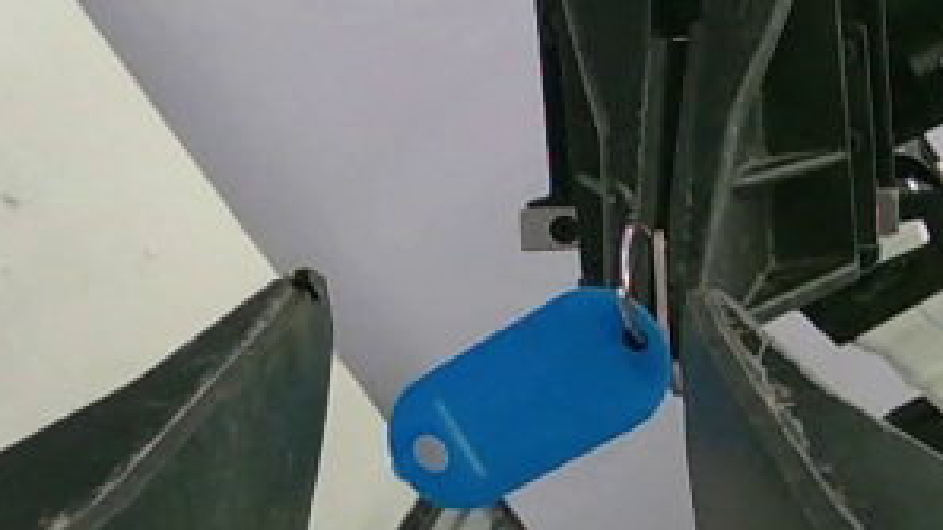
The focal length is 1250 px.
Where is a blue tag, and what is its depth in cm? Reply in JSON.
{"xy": [531, 391], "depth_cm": 17.2}
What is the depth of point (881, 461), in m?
0.09
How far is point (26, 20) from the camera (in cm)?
83.7
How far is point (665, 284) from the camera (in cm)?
19.0
